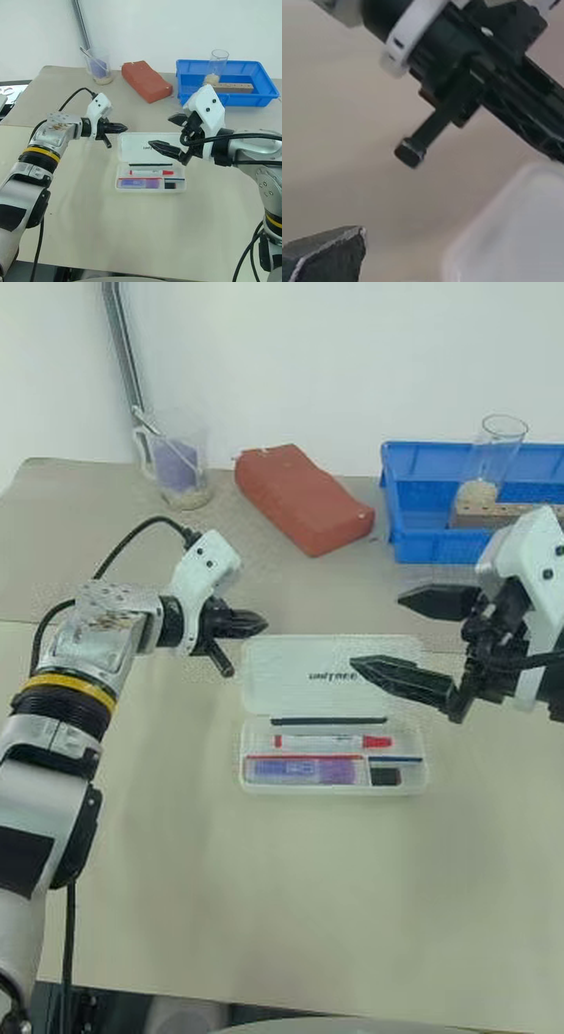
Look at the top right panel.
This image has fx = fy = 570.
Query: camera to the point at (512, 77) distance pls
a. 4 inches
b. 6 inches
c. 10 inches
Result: c
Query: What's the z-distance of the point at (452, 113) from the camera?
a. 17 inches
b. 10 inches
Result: b
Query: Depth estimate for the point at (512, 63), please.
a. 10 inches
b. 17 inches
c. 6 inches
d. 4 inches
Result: a
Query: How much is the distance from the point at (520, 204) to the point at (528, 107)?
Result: 2 inches
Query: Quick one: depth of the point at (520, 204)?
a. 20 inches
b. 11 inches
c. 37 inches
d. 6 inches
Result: b
